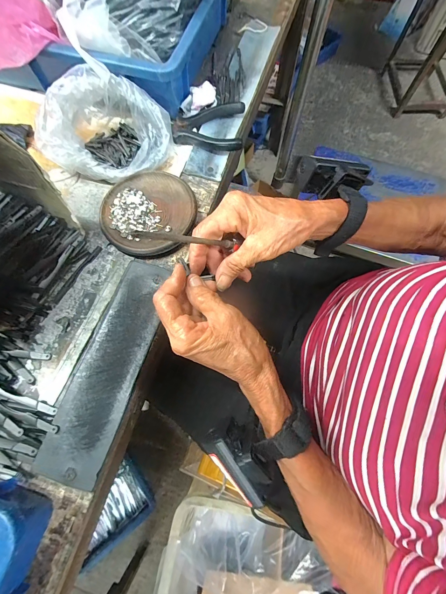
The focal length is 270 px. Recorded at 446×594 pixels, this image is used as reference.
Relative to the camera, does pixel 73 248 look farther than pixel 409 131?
No

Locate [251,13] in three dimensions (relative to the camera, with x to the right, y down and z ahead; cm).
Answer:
(5.0, -49.8, 47.9)

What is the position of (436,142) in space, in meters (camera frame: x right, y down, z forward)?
(0.961, -0.693, 1.226)

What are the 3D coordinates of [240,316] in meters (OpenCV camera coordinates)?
(0.013, 0.016, 0.215)

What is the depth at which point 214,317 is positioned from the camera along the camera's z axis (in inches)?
8.60

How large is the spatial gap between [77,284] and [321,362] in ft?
0.939

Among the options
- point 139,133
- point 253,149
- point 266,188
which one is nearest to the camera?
point 139,133

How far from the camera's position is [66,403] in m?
0.255

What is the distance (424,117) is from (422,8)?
2.166ft

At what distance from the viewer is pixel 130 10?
1.121 feet

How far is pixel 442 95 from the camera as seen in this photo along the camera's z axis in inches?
49.06

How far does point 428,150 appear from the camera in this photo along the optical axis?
121.1 centimetres

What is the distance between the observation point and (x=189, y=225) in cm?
31.7

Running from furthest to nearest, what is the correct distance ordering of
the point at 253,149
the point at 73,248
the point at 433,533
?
the point at 253,149, the point at 73,248, the point at 433,533

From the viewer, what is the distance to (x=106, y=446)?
24.1 centimetres

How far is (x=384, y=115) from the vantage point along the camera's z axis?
4.155 ft

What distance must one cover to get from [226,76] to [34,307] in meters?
0.418

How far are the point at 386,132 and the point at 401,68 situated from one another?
1.207 feet

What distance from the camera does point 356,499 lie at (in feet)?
0.735

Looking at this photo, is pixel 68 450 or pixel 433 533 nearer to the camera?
pixel 433 533

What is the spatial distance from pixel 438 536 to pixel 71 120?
0.510m

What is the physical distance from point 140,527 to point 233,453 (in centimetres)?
73.0

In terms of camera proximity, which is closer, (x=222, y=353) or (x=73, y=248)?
(x=222, y=353)
